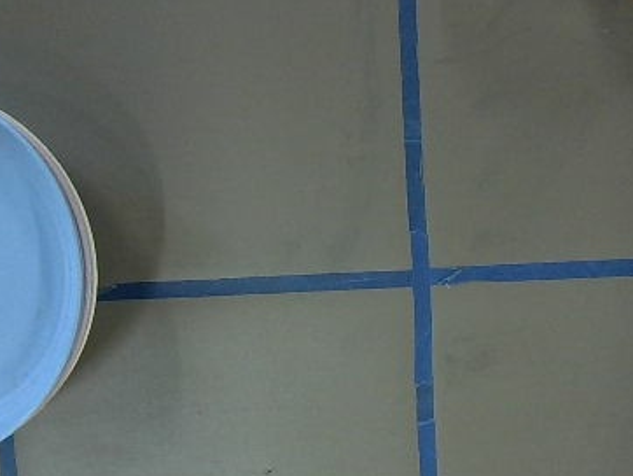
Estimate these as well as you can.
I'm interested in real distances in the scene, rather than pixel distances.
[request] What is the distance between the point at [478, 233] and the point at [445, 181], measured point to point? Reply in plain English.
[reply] 3.5 centimetres or so.
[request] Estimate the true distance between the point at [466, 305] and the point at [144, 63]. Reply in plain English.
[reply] Looks like 22.6 centimetres.
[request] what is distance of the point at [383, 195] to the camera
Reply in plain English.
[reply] 46.2 centimetres or so.
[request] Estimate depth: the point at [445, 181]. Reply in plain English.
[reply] Maybe 45.8 centimetres.
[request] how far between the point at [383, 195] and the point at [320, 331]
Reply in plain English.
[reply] Best guess: 8.6 centimetres.
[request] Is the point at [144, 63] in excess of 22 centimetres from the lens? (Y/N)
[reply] Y
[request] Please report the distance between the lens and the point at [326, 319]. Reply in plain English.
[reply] About 46.7 centimetres from the camera.
